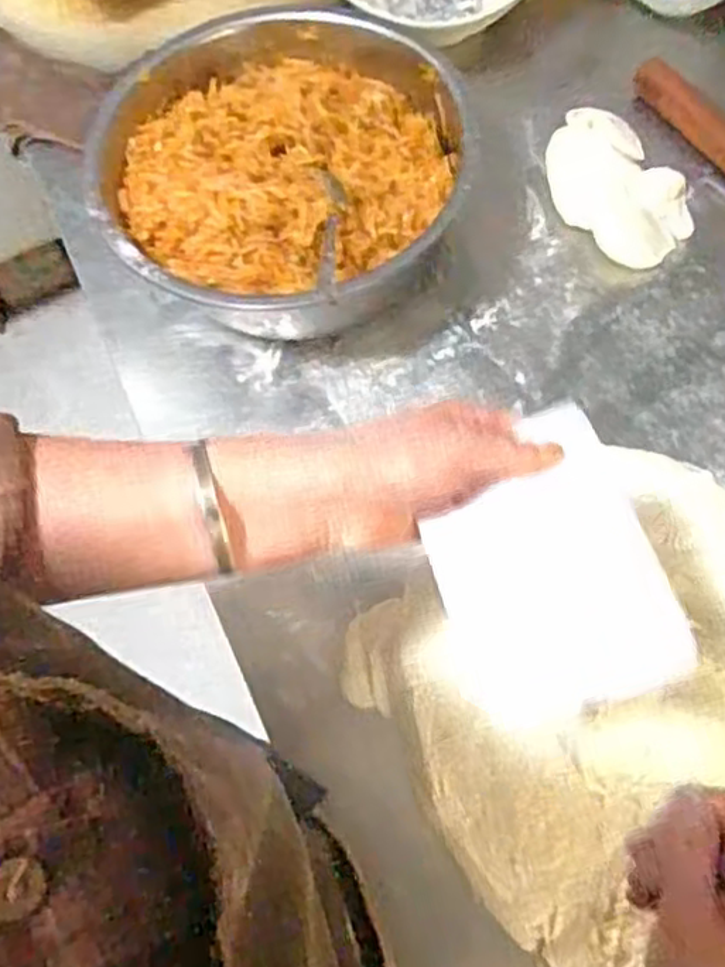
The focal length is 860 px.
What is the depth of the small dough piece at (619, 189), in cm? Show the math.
Endpoints: (552, 133), (677, 249)
True size ≈ 14.9 cm
Apparent size = √((677 − 552)² + (249 − 133)²) = 171 px
Depth = focal length × true size / apparent size = 860 × 14.9 / 171 = 74.9 cm
